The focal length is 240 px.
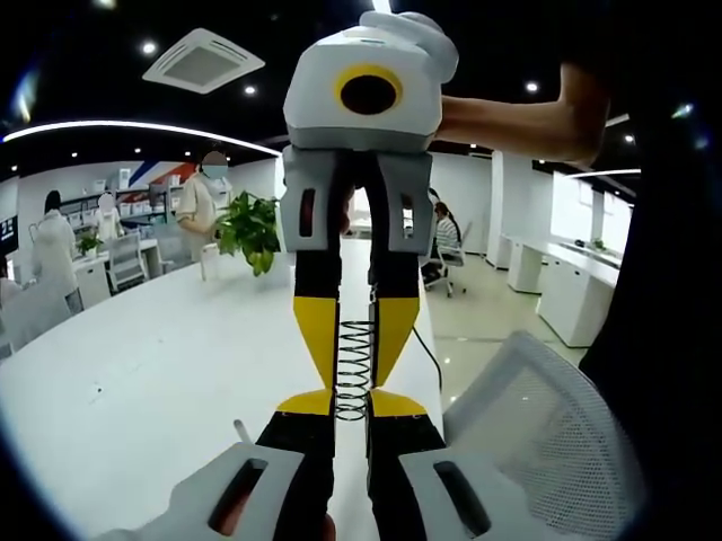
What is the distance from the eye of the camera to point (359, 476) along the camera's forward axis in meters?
0.207

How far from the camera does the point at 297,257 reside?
11.1cm

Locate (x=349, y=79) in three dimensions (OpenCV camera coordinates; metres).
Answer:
(-0.002, -0.078, 0.068)

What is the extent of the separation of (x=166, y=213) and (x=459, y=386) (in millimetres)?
4742

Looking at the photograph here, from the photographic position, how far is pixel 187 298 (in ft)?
2.223

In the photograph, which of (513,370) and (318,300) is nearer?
(318,300)

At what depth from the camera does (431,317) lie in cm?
232.1

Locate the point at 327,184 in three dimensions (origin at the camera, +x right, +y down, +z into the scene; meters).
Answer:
(-0.014, -0.050, 0.115)

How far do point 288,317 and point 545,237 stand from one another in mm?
5237

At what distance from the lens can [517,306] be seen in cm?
253.3

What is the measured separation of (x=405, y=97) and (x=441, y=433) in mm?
361

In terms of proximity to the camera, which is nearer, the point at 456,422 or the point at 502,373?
the point at 502,373

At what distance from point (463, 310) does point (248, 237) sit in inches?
94.48

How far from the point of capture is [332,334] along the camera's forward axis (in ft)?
0.354

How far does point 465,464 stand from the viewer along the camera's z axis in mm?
45

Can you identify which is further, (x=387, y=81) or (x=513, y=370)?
(x=513, y=370)

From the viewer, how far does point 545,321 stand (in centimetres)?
205.3

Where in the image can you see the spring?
(352,365)
